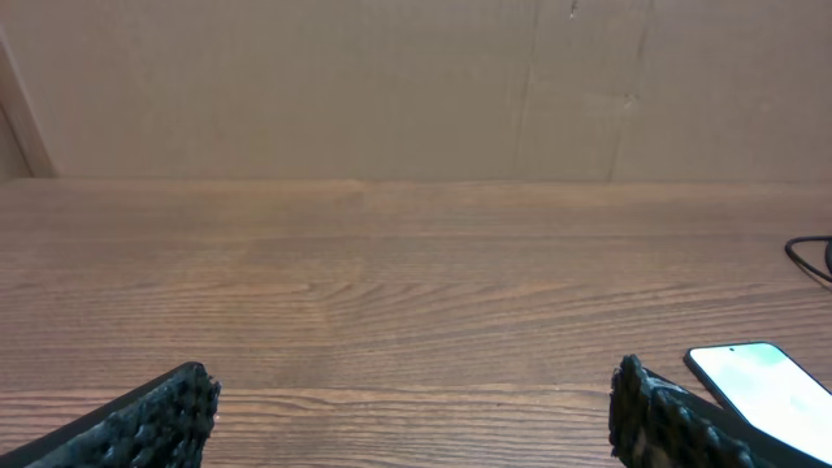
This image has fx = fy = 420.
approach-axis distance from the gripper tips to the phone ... 5.9 inches
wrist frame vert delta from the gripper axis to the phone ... 6.0 inches down
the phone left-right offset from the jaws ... 9.6 inches right
